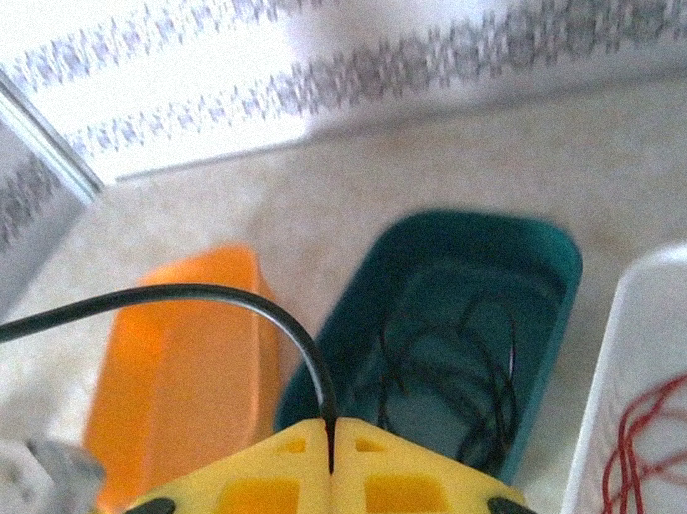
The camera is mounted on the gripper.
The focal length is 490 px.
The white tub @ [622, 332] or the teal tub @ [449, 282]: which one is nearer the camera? The white tub
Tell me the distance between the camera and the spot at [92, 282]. Approx. 66.0 cm
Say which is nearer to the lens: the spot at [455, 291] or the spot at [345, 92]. The spot at [455, 291]
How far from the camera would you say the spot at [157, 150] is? Approx. 79.6 cm
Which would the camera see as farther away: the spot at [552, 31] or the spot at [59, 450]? The spot at [552, 31]
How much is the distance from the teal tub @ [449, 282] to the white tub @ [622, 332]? Approx. 15.6 cm
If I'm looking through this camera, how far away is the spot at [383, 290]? Approx. 43.0 cm
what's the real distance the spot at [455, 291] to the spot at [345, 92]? Approx. 33.4 cm
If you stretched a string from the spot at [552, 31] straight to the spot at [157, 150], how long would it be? Approx. 59.9 cm
